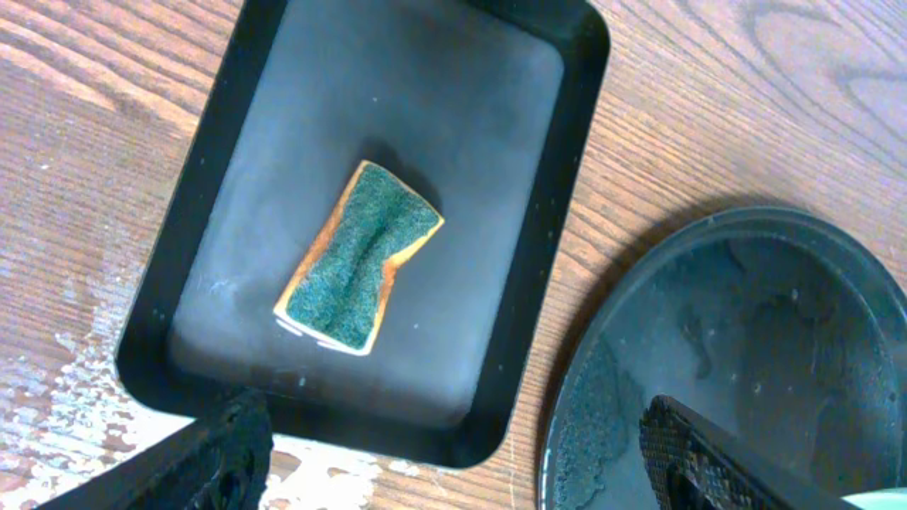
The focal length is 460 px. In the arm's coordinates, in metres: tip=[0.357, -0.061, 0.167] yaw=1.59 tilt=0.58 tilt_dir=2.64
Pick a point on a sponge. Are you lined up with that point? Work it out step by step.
Sponge: pixel (383, 224)
Spot straight below the gripper: (365, 332)
Error right in the picture ≈ 0.007 m
Error up in the picture ≈ 0.056 m
Picture right, in the arm's axes = (cos(yaw), sin(yaw)) = (cos(1.59), sin(1.59)) = (-0.019, 1.000)
Picture up, in the arm's axes = (-sin(yaw), cos(yaw)) = (-1.000, -0.019)
Move = error right × picture right + error up × picture up = 0.007 × (-0.019, 1.000) + 0.056 × (-1.000, -0.019) = (-0.056, 0.006) m
Goal = tip + move = (0.357, -0.061) + (-0.056, 0.006) = (0.301, -0.055) m
Length of the move = √((-0.056)² + 0.006²) = 0.056 m
Lined up (within 0.02 m)? 0.056 ≥ 0.02, so no
